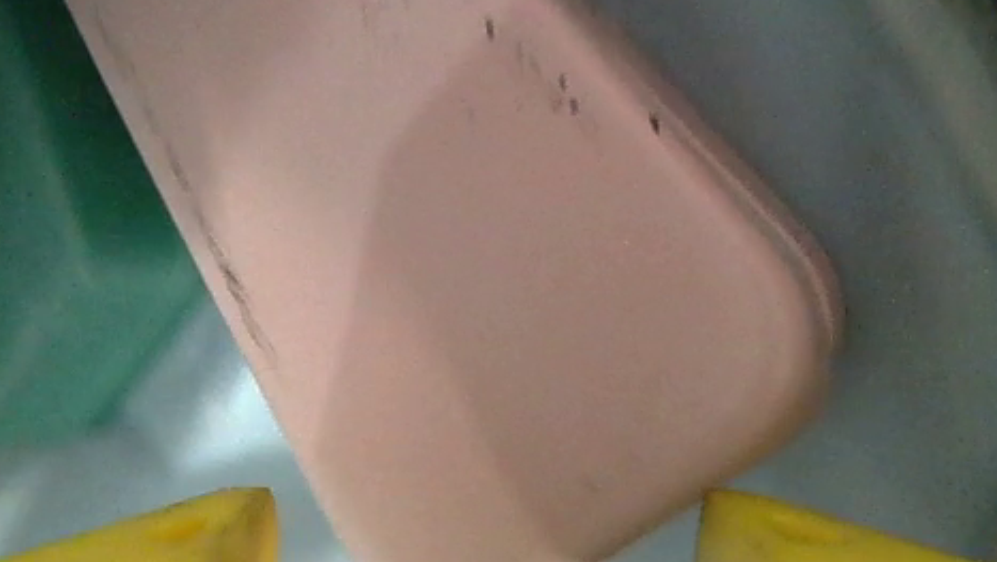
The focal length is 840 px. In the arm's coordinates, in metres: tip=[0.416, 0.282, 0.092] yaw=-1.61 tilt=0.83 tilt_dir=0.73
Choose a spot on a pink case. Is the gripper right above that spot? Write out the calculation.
Pink case: pixel (524, 313)
Going straight down, the gripper lands at: (499, 526)
Error right in the picture: about 0.005 m
Error up in the picture: about 0.024 m
Picture right, in the arm's axes = (cos(yaw), sin(yaw)) = (cos(-1.61), sin(-1.61)) = (-0.039, -0.999)
Picture up, in the arm's axes = (-sin(yaw), cos(yaw)) = (0.999, -0.039)
Move = error right * picture right + error up * picture up = 0.005 * (-0.039, -0.999) + 0.024 * (0.999, -0.039) = (0.024, -0.006) m
New position = tip + move = (0.416, 0.282) + (0.024, -0.006) = (0.440, 0.276) m
Length of the move = sqrt(0.024^2 + (-0.006)^2) = 0.025 m
Lined up (within 0.02 m)? 0.025 >= 0.02, so no
